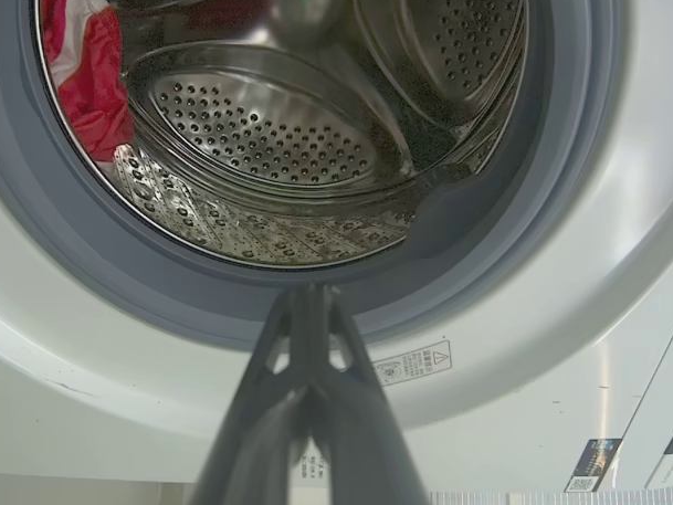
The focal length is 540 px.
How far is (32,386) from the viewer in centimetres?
36.8

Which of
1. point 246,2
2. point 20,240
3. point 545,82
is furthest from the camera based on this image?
point 246,2

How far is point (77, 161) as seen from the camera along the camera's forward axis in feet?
1.225

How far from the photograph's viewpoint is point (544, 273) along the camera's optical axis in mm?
334

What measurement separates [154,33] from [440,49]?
33.0cm

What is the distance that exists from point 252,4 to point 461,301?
0.445 metres

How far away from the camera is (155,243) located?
0.389m

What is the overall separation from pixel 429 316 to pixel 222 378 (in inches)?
6.11

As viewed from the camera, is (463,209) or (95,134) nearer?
(463,209)

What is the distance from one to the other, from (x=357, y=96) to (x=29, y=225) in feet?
1.442

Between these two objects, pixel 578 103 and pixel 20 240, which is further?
pixel 20 240

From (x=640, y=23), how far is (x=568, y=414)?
250 millimetres

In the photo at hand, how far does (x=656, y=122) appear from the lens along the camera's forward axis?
28.3 cm

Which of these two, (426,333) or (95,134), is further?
(95,134)

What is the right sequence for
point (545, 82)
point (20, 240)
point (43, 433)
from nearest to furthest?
point (545, 82) < point (20, 240) < point (43, 433)

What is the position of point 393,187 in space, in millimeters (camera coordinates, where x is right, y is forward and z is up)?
(76, 723, 86)

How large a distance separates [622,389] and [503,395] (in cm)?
7.9

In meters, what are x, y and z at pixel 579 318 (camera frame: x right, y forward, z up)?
(0.153, 0.343, -0.042)

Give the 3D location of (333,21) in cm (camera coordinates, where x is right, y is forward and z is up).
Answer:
(-0.4, 62.3, 26.2)

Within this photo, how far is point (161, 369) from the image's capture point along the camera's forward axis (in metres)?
0.387

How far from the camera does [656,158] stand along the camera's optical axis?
0.293 m

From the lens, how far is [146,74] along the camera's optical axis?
0.660m

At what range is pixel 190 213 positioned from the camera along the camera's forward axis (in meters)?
0.644
